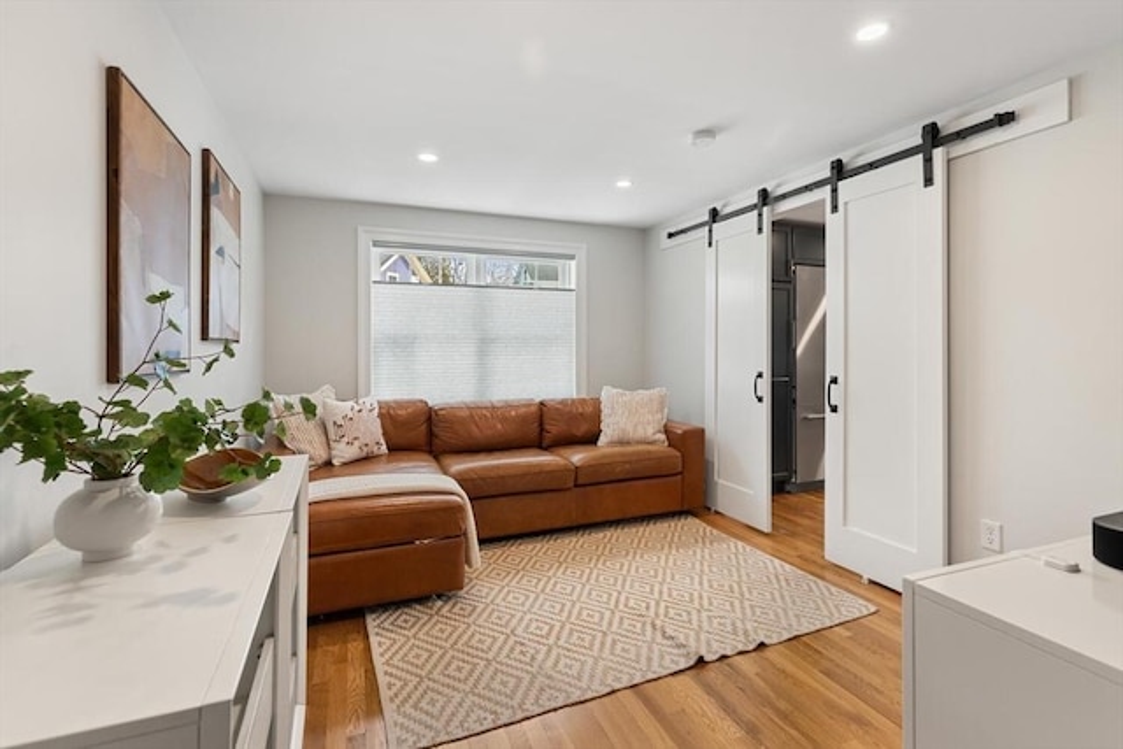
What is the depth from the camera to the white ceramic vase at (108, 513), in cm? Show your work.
Edge pixels: (54, 515), (161, 515)
Actual size across the line of sight ≈ 17.7 cm
Apparent size = 161 - 54 = 107 px
Focal length ≈ 530 px
Depth = focal length * actual size / apparent size = 530 * 17.7 / 107 = 87.7 cm
